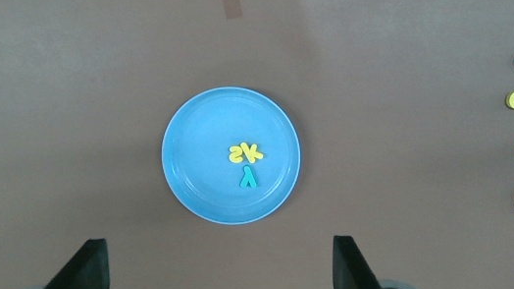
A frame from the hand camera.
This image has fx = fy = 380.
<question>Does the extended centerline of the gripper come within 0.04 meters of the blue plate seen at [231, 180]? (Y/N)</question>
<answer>N</answer>
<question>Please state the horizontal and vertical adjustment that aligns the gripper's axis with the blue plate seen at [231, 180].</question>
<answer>left: 0.013 meters / down: 0.089 meters</answer>
